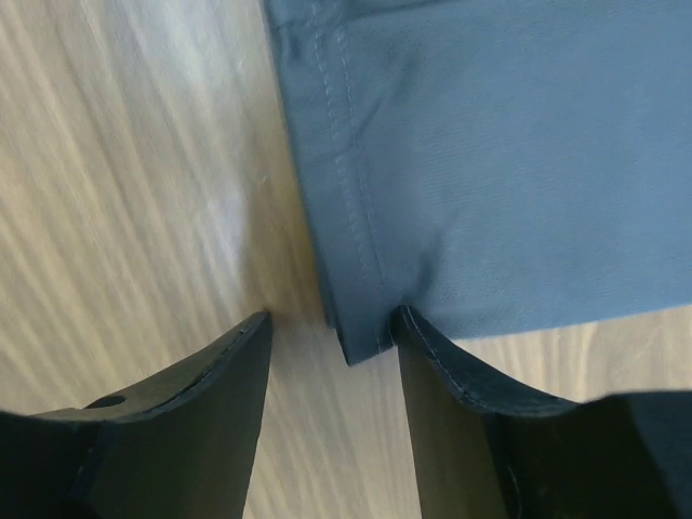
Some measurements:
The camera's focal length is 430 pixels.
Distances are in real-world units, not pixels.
* **point-to-point distance the point at <184, 243>–the point at <121, 71>:** 2.1 in
* **camera-to-point at <603, 237> distance:** 5.5 in
* **distance between the point at <402, 214> and the point at <31, 26>:** 4.6 in
* **lens-to-point at <635, 255> distance:** 5.5 in
